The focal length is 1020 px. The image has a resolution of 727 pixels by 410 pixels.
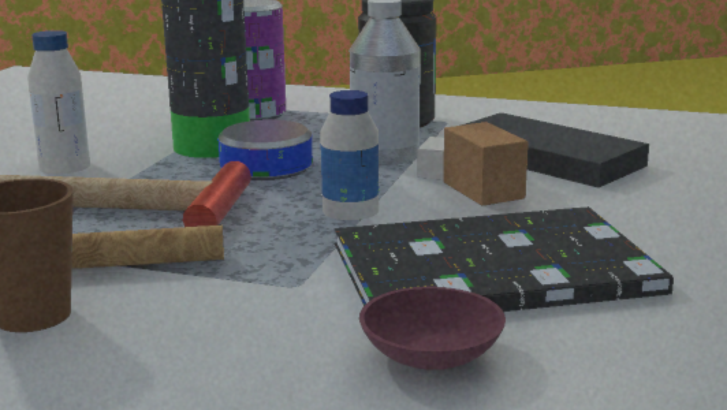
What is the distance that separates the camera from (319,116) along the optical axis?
1.110 m

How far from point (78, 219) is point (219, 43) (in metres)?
0.222

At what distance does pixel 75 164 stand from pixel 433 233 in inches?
14.60

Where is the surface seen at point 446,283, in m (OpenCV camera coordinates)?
(0.054, 0.051, 0.663)

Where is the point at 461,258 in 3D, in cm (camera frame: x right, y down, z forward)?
(6.7, 3.7, 70.2)

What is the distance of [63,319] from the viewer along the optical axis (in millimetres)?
647

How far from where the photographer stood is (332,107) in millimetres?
794

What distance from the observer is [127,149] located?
3.291ft

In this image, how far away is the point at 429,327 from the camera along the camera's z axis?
2.043 ft

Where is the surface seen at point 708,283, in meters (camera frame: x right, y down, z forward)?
(0.233, 0.053, 0.690)

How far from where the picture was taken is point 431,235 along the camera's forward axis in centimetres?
74.3

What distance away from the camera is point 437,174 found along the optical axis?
90.3 centimetres

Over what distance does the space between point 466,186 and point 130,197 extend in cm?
27.6

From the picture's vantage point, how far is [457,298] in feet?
2.056

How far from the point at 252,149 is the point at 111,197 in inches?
5.22

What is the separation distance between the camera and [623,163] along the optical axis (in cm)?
89.8
